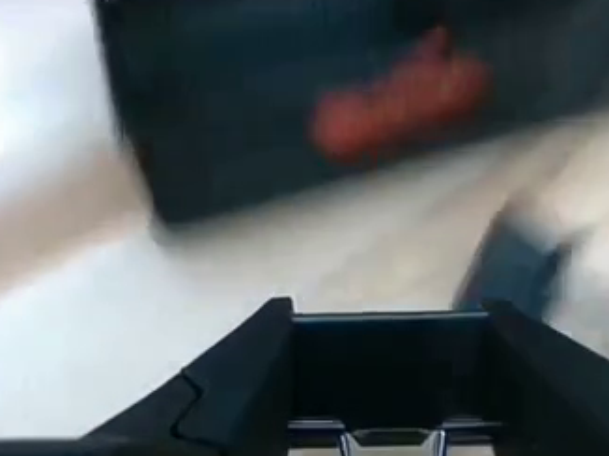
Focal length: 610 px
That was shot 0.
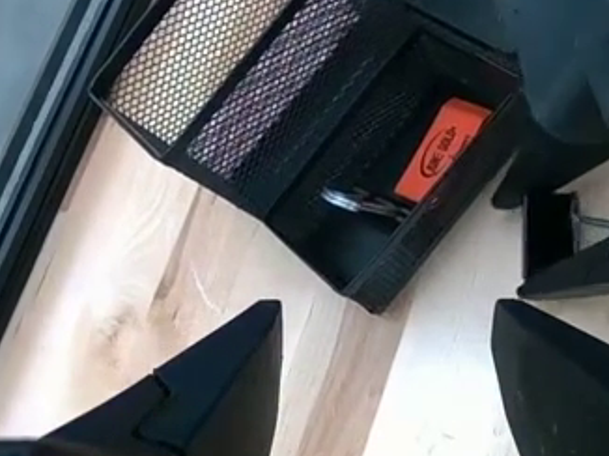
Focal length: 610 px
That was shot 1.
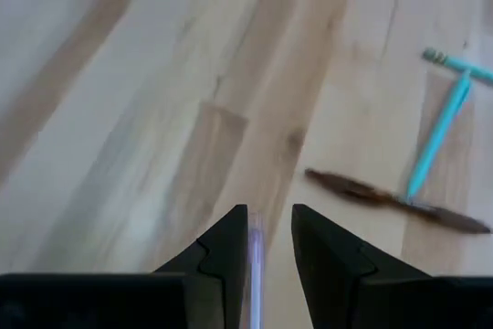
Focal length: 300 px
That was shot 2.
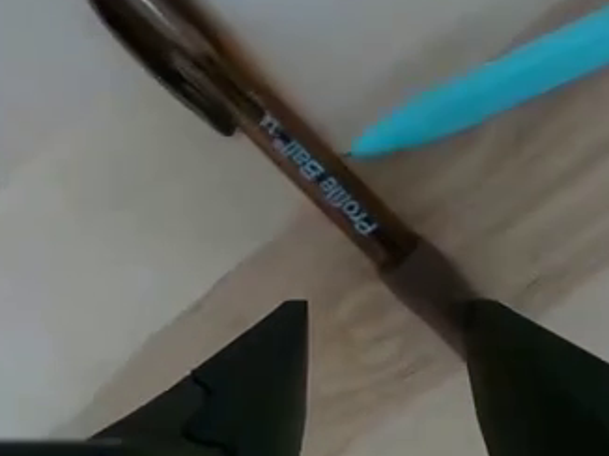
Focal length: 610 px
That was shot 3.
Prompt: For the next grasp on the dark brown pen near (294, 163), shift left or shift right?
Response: left

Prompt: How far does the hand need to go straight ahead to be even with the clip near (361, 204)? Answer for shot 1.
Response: 144 mm

